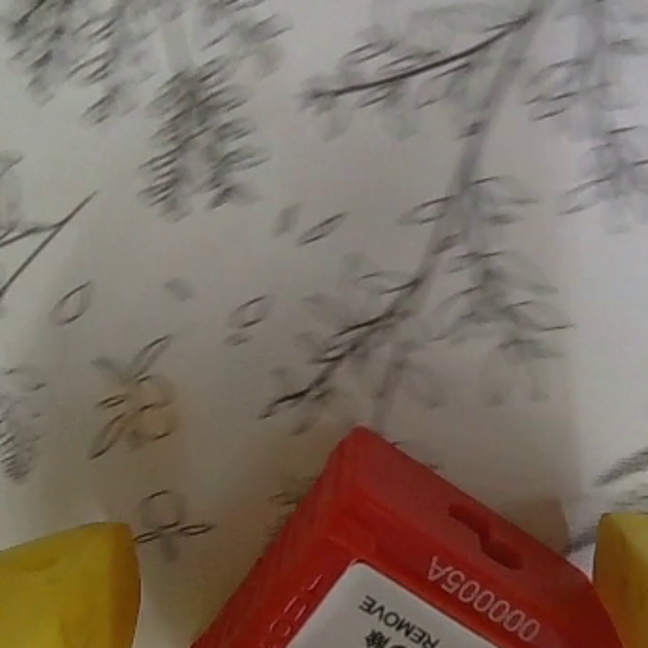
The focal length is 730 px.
**Question:** From the jaws, how far left or right is the red padlock at <397, 624>?
**Answer:** right: 0.4 cm

